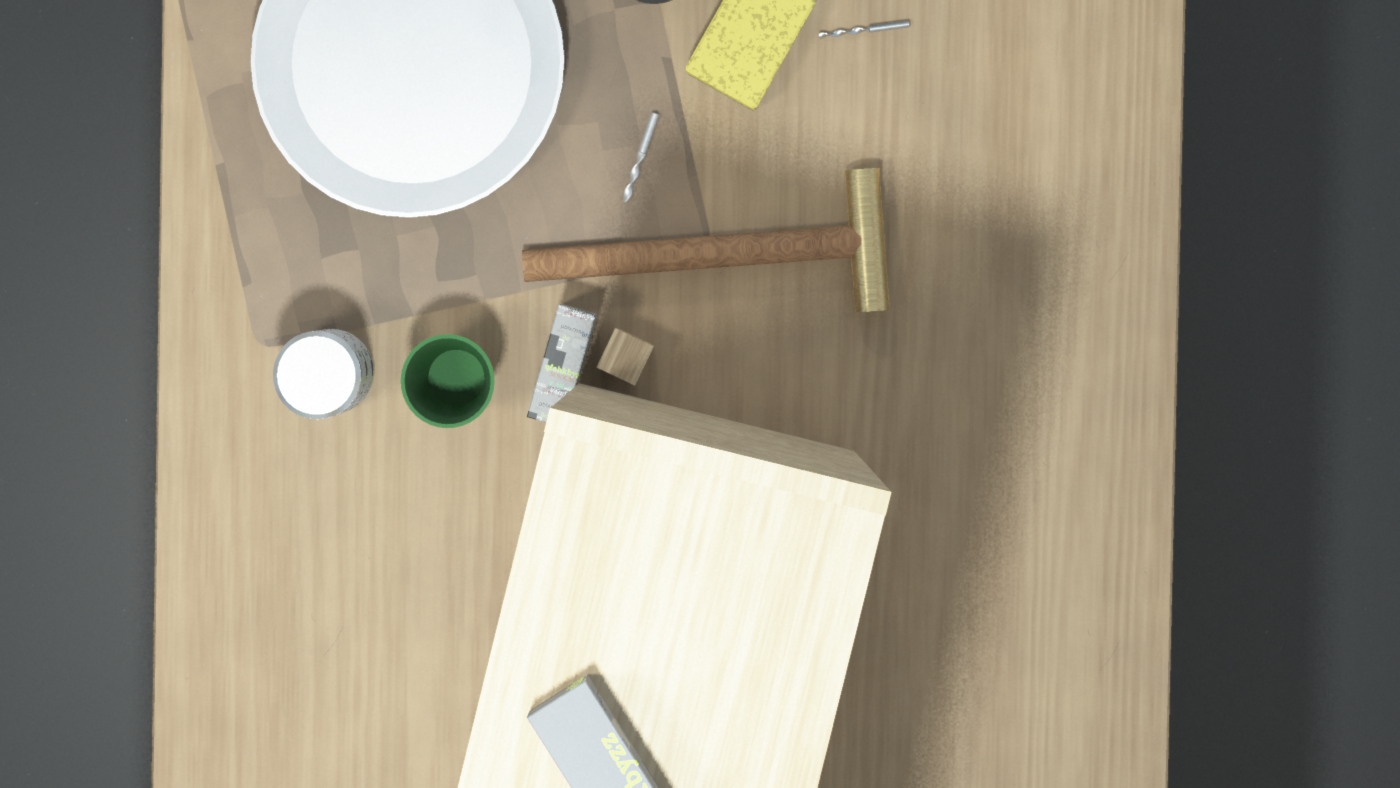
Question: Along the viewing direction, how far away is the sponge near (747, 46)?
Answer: I'd say 2.89 metres.

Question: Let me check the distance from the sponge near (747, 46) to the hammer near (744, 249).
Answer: Best guess: 0.16 metres.

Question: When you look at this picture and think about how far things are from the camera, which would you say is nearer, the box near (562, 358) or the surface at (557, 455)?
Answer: the surface at (557, 455)

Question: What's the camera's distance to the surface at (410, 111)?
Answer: That's 2.93 metres.

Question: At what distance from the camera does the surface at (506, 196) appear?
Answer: Roughly 2.93 metres.

